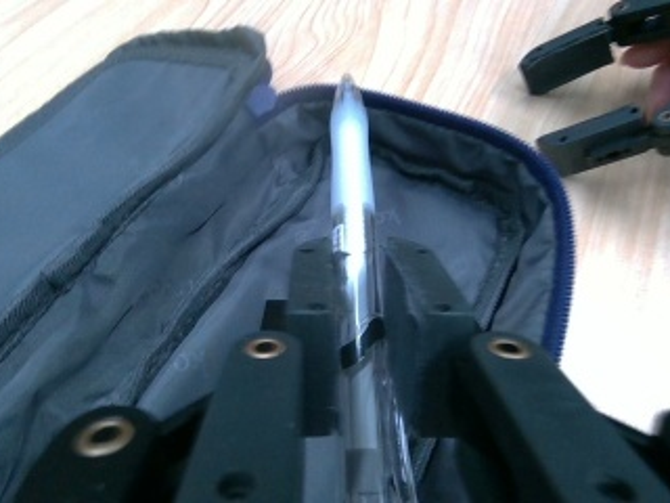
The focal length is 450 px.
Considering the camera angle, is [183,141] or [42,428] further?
[183,141]

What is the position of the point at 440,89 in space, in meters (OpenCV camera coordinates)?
(0.055, -0.086, 0.241)

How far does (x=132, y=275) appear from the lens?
0.139 metres

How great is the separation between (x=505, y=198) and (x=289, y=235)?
83 mm

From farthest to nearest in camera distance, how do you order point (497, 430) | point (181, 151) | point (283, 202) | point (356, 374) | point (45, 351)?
point (283, 202)
point (181, 151)
point (45, 351)
point (356, 374)
point (497, 430)

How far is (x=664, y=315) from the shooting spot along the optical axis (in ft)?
0.615

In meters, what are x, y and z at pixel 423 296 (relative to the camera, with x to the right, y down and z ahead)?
(0.015, 0.008, 0.079)

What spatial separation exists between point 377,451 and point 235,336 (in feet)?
0.264

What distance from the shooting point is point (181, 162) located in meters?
0.147

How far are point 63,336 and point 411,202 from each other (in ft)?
0.431

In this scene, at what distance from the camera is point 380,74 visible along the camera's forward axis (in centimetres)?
24.2

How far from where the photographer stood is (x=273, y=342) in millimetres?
71

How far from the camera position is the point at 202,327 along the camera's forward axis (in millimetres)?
150

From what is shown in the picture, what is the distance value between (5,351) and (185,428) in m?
0.083

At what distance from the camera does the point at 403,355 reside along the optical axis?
84mm

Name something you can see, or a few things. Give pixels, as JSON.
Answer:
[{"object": "clear pen", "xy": [352, 198]}]

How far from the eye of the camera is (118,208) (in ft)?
0.436

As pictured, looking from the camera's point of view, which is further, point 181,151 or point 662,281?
point 662,281
